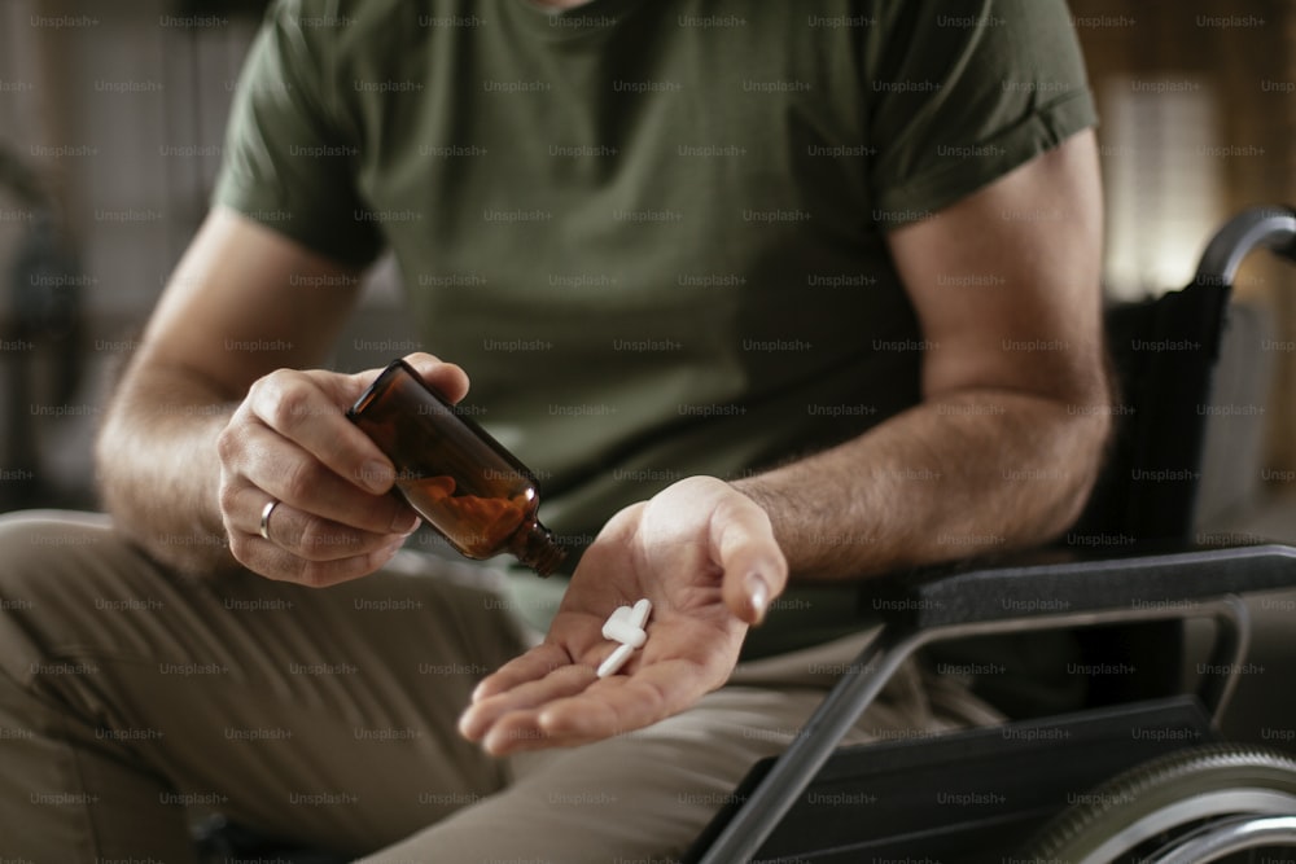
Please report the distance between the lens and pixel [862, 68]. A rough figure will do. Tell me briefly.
Maybe 82 cm.
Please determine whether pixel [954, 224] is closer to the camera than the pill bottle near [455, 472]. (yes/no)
No
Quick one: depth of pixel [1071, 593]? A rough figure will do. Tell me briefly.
Approximately 68 cm.
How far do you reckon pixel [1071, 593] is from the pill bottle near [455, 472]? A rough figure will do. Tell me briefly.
Around 23 cm, point to point.
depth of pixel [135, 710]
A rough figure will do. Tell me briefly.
84 cm or so.
